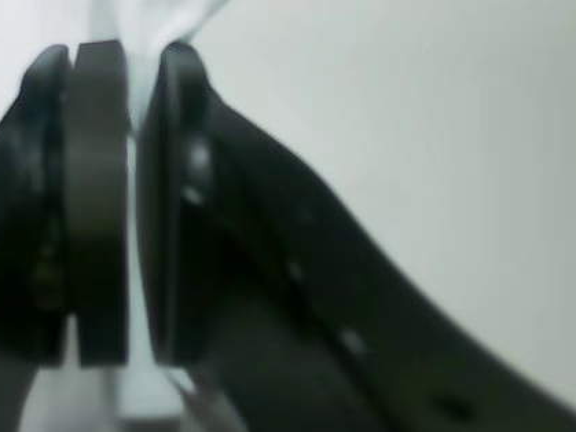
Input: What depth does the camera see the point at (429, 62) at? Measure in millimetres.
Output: 228mm.
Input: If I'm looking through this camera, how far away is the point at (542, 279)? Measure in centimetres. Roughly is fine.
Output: 23cm.
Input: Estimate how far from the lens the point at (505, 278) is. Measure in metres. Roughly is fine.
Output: 0.23m.
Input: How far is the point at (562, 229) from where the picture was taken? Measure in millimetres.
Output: 234mm.
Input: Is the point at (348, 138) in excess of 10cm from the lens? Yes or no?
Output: Yes.
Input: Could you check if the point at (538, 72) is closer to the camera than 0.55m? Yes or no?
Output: Yes.
